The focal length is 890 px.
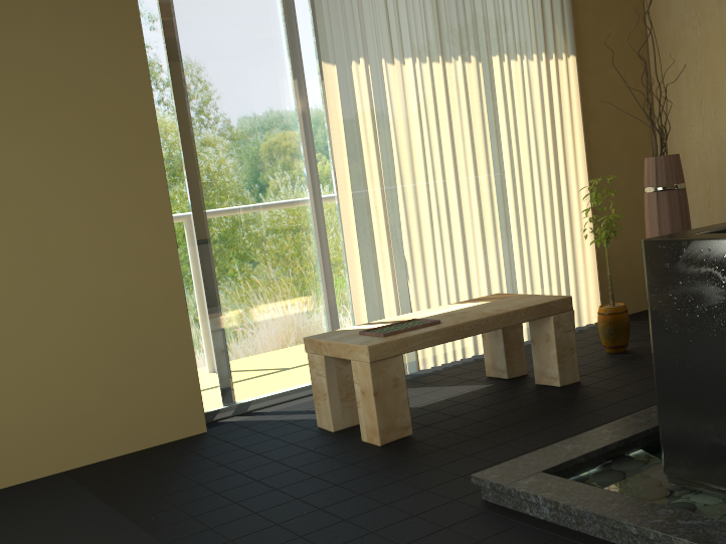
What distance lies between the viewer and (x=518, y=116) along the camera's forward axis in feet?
16.4

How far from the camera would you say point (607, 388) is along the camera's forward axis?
384 centimetres

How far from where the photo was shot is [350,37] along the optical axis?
14.6 ft

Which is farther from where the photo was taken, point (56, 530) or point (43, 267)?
point (43, 267)

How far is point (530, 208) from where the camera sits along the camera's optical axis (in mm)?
5062

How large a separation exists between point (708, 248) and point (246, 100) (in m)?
2.63

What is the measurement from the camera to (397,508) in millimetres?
2756

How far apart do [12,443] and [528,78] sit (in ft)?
10.7

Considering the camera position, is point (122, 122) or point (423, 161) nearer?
point (122, 122)

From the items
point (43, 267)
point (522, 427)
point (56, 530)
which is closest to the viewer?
point (56, 530)

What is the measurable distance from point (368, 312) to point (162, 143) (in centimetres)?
128

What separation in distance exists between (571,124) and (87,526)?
3557 mm

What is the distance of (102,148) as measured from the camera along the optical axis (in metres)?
3.84

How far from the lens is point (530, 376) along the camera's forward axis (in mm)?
4273

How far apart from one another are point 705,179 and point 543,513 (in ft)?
11.8

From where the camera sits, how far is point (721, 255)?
2299 millimetres

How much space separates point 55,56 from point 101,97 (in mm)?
228

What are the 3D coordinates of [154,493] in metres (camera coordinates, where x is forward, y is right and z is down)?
(3.28, -0.76, 0.81)

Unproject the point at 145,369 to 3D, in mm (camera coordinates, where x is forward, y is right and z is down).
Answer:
(3932, -943, 425)

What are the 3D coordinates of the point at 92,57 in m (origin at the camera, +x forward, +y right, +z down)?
(3.82, -1.12, -0.89)

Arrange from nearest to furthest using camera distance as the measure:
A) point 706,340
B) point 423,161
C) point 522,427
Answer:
1. point 706,340
2. point 522,427
3. point 423,161

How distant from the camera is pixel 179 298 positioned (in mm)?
4015

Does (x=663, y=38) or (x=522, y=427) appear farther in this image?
(x=663, y=38)
